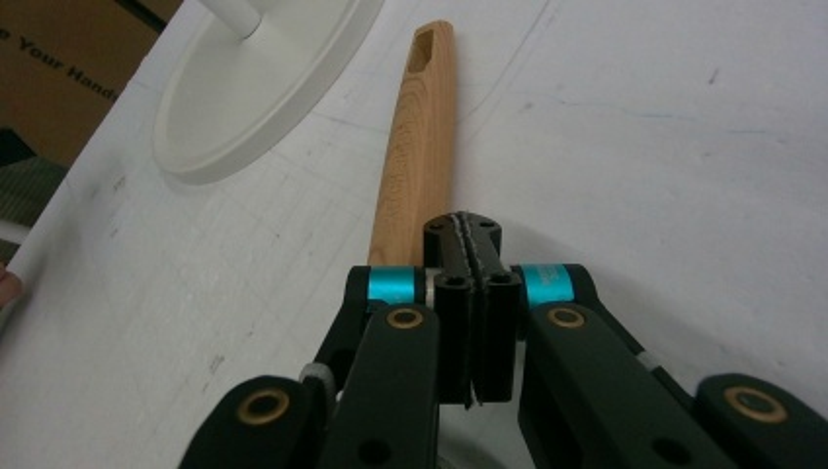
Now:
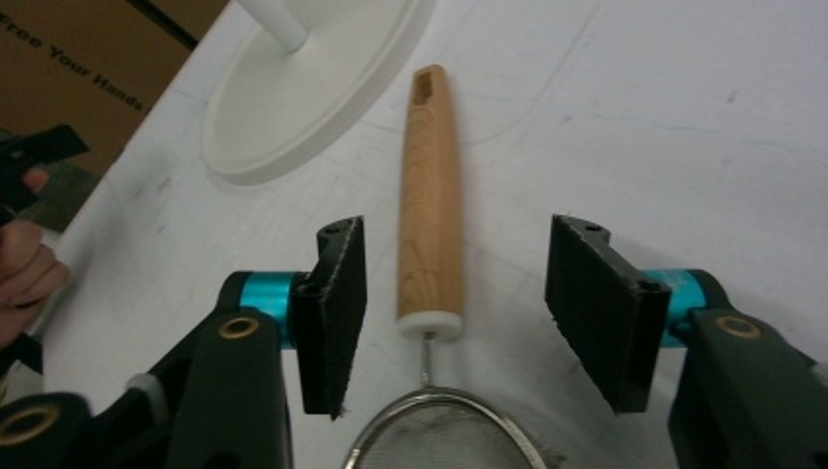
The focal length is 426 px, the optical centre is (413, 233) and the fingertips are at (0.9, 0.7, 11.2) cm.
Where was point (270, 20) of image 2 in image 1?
[223, 5]
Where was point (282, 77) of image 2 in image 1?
[235, 64]
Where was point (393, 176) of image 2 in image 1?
[344, 173]
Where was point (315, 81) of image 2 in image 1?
[267, 67]
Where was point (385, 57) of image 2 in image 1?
[336, 41]
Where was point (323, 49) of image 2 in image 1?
[276, 33]
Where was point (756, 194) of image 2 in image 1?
[741, 194]
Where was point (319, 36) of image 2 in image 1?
[272, 18]
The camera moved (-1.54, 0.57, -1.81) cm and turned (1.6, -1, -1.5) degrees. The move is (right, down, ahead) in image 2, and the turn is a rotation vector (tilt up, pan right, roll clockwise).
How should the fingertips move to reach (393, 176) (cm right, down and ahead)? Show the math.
Same point in image 1: (344, 173)
Lens distortion: small
With the camera's turn undone = (344, 173) rotated by (-1.6, 1, 1.5) degrees = (353, 184)
Shift in x = 353 - 393 = -40 px
Pixels from centre = 353 - 413 = -60 px
Depth = (focal length * move right - pixels from centre * move ahead) / shift = (426 * (-1.54) - (-60) * (-1.81)) / (-40) = (-656.04 - 108.6) / (-40) = -764.64 / (-40) = 19.1 cm
Right of the camera = (x - centre x) * depth / focal length = (393 - 413) * 19.1 / 426 = -0.9 cm
Down from the camera = (y - centre y) * depth / focal length = (176 - 233) * 19.1 / 426 = -2.6 cm
Offset = (right, down, depth) - fingertips = (-0.9, -2.6, 19.1) - (0.9, 0.7, 11.2) = (-1.8, -3.3, 7.9) cm
If I closed now, would that point be between the fingertips? no
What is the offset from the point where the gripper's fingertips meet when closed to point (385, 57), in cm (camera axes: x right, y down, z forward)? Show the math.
Same point in image 1: (336, 41)
Lens distortion: small
With the camera's turn undone = (336, 41) rotated by (-1.6, 1, 1.5) degrees = (349, 54)
Shift in x = 349 - 385 = -36 px
Pixels from centre = 349 - 413 = -64 px
Depth = (focal length * move right - pixels from centre * move ahead) / shift = (426 * (-1.54) - (-64) * (-1.81)) / (-36) = (-656.04 - 115.84) / (-36) = -771.88 / (-36) = 21.4 cm
Right of the camera = (x - centre x) * depth / focal length = (385 - 413) * 21.4 / 426 = -1.4 cm
Down from the camera = (y - centre y) * depth / focal length = (57 - 233) * 21.4 / 426 = -8.8 cm
Offset = (right, down, depth) - fingertips = (-1.4, -8.8, 21.4) - (0.9, 0.7, 11.2) = (-2.3, -9.5, 10.2) cm
If I closed now, would that point be between the fingertips? no
